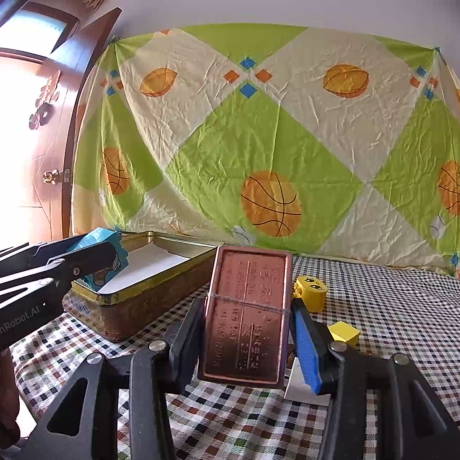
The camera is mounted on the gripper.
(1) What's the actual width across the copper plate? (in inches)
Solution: 1.6 inches
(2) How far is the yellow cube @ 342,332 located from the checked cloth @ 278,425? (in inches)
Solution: 4.6 inches
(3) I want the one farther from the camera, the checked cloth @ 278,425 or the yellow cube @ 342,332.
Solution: The yellow cube
